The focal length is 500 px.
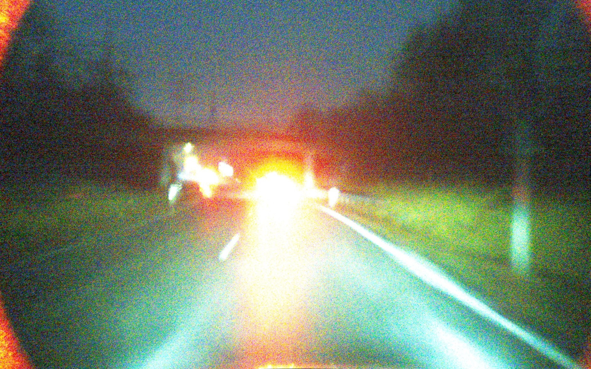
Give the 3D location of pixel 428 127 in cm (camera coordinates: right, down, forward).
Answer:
(683, -276, 2637)

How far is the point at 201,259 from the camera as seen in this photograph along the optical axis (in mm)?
9748

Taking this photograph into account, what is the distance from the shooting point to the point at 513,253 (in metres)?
11.8

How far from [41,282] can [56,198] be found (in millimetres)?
13579

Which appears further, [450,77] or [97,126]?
[97,126]

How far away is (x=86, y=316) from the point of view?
225 inches

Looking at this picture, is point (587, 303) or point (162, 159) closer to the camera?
point (587, 303)

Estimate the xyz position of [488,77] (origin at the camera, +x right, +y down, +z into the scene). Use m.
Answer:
(9.07, -4.75, 23.89)

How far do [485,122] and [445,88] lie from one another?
315cm

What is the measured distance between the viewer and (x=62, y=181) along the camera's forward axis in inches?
901

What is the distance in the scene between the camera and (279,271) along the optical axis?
28.1 feet

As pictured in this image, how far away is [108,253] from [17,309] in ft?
15.2

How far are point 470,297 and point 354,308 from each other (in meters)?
1.80

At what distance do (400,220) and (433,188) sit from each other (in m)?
4.10

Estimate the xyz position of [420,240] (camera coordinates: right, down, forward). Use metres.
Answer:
(3.34, 1.56, 13.84)

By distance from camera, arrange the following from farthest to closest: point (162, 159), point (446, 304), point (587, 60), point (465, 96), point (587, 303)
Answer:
point (162, 159)
point (465, 96)
point (587, 60)
point (587, 303)
point (446, 304)

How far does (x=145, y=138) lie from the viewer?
45.1m

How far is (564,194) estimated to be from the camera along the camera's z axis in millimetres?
14034

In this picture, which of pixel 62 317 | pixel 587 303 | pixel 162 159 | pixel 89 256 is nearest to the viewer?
pixel 62 317

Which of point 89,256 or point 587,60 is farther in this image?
point 587,60

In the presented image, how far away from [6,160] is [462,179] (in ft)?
62.8

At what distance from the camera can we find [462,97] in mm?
22579

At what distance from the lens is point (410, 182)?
99.0 feet
